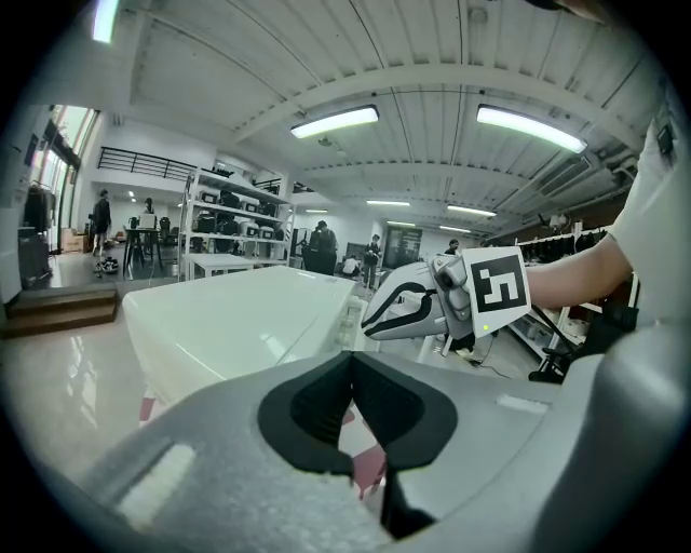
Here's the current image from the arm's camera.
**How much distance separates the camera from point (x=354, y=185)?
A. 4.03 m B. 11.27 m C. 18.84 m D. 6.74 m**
A

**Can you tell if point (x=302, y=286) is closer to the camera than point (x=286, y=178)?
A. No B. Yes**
B

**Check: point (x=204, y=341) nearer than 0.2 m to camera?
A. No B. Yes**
B

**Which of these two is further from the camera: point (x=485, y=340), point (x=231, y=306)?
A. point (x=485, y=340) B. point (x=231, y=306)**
A

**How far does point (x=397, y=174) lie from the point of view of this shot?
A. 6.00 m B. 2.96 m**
B

